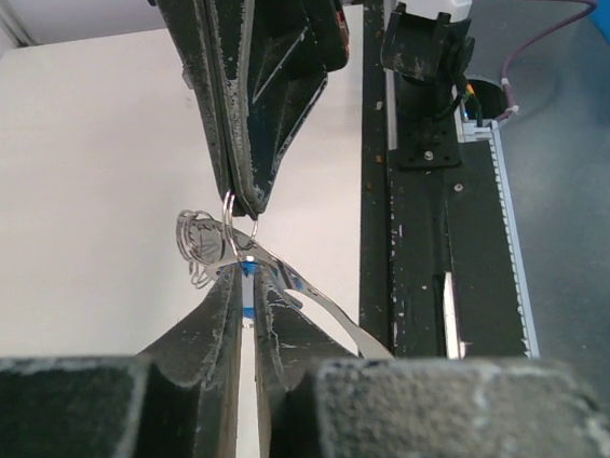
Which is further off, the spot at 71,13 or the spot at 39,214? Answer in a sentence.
Ranking the spot at 71,13 and the spot at 39,214 by depth, the farther comes out as the spot at 71,13.

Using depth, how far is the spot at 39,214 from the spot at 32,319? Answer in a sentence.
A straight line from the spot at 39,214 to the spot at 32,319 would be 16.5 centimetres long.

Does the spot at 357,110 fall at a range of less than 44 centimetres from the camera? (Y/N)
N

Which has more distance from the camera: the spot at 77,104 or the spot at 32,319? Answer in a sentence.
Seen from the camera, of the spot at 32,319 and the spot at 77,104 the further one is the spot at 77,104.

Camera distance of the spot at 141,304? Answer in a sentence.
The spot at 141,304 appears at a camera distance of 53.7 centimetres.

